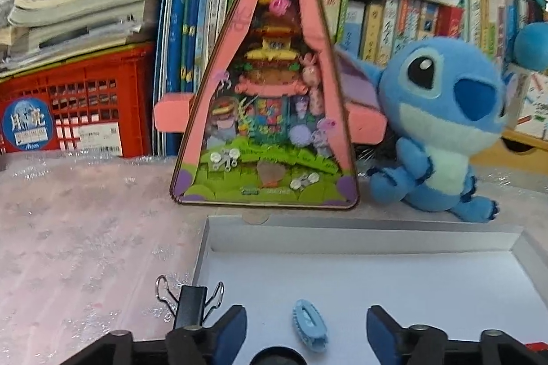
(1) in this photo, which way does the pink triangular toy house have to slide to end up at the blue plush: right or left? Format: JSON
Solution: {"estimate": "right"}
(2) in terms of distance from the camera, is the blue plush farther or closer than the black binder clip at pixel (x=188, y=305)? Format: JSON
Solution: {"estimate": "farther"}
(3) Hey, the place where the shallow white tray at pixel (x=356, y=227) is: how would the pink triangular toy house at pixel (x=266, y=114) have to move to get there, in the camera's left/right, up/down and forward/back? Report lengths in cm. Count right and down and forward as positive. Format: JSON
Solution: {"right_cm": 7.6, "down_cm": 10.2, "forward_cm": -2.1}
